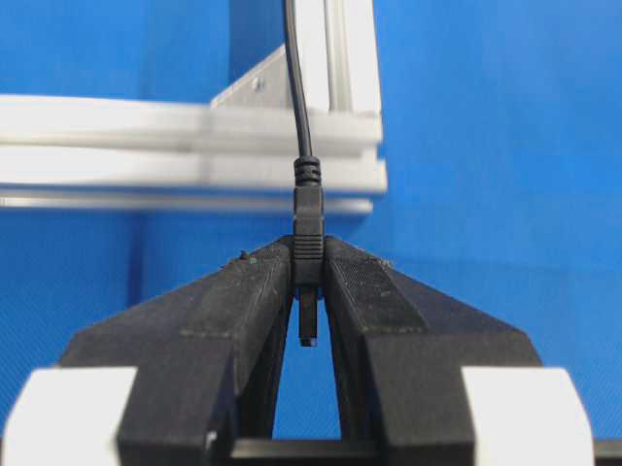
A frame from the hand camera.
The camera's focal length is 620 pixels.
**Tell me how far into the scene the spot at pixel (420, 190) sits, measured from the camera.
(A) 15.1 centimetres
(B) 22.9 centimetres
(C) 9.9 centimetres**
(B) 22.9 centimetres

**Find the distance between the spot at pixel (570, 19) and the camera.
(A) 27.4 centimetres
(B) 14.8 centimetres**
(A) 27.4 centimetres

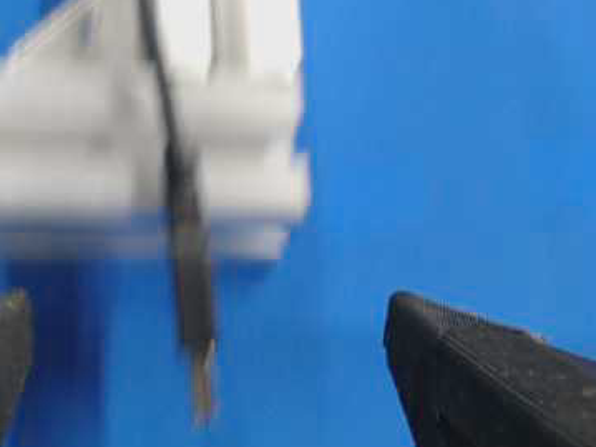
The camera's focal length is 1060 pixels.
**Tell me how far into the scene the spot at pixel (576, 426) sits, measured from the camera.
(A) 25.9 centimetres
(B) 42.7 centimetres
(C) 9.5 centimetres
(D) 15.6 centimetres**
(C) 9.5 centimetres

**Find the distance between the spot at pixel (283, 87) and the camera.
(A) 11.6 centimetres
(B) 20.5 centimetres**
(B) 20.5 centimetres

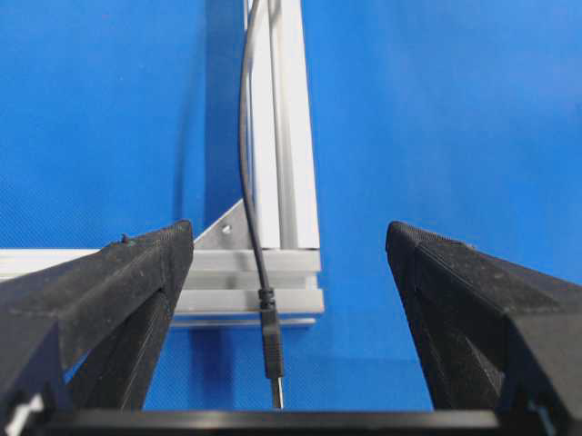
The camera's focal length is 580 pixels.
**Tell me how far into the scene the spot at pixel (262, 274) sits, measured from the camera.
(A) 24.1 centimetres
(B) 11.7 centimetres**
(A) 24.1 centimetres

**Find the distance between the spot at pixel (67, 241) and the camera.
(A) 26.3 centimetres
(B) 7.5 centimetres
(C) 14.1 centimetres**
(A) 26.3 centimetres

